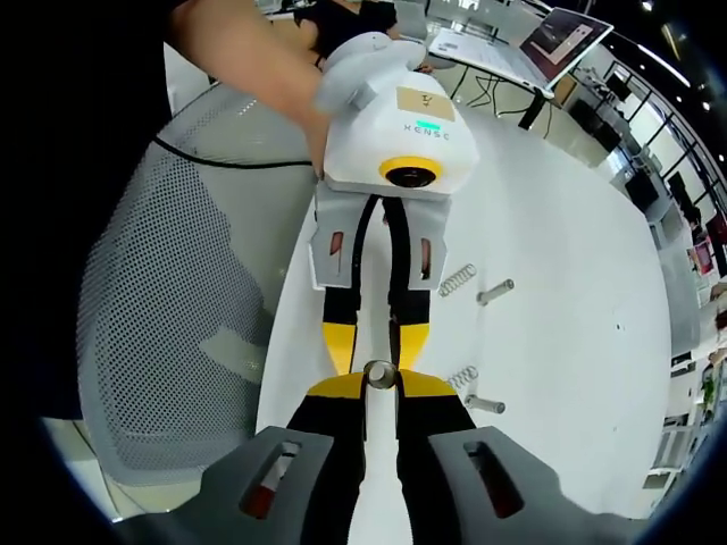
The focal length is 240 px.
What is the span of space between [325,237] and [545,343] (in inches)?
12.01

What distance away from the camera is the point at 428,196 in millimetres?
136

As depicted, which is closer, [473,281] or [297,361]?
[297,361]

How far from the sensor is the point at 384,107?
74 mm

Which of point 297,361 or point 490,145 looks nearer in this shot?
point 297,361

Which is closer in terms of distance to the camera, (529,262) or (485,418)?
(485,418)

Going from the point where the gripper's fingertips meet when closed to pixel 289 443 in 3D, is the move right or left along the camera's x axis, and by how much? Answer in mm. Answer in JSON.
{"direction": "left", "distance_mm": 27}

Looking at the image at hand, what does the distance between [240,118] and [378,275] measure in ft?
0.74

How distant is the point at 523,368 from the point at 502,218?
0.701ft

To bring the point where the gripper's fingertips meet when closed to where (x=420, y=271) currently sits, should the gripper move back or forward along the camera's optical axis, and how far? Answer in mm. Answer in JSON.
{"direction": "forward", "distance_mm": 22}

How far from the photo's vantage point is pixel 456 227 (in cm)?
29.7

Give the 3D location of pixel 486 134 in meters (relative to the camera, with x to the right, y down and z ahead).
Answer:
(0.237, -0.280, 0.406)

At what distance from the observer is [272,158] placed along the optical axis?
0.773ft

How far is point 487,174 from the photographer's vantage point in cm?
35.2

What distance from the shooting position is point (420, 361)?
229 millimetres

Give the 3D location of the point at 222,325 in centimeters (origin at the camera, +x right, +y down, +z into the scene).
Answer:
(-14.4, 5.4, 19.2)

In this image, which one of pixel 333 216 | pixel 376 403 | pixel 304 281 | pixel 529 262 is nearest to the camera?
pixel 333 216

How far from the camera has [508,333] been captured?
0.25 m

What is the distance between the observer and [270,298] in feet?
0.83

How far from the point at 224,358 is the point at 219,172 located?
17.8 centimetres

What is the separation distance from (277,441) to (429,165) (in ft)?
0.35

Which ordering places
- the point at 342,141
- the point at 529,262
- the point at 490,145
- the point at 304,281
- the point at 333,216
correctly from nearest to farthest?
the point at 342,141
the point at 333,216
the point at 304,281
the point at 529,262
the point at 490,145

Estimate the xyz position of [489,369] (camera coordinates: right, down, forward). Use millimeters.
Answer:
(130, 114, 231)

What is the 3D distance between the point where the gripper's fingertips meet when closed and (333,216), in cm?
9.6

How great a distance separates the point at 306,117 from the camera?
0.14m

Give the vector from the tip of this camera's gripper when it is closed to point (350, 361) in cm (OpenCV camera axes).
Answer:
(-1.8, -0.3, 1.7)

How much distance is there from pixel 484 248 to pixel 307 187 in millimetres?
247
